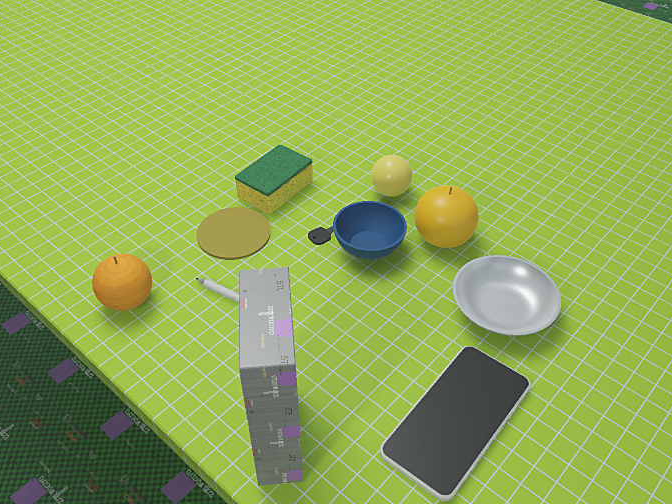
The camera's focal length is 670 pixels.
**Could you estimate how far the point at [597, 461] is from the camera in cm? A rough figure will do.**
60 cm

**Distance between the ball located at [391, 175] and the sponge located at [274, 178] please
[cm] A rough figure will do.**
14 cm

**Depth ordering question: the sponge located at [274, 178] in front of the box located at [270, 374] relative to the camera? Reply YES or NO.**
NO

